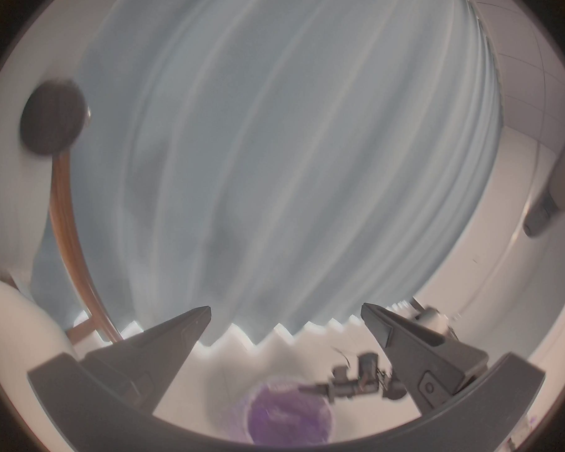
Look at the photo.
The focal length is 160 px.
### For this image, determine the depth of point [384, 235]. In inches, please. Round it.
20 in from the camera.

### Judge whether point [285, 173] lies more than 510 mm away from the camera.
No

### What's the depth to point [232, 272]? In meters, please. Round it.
0.33 m.

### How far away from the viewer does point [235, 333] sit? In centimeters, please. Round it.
Point [235, 333] sits about 61 cm away.

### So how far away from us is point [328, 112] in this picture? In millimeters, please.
Its depth is about 200 mm.

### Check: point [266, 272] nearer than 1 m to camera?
Yes

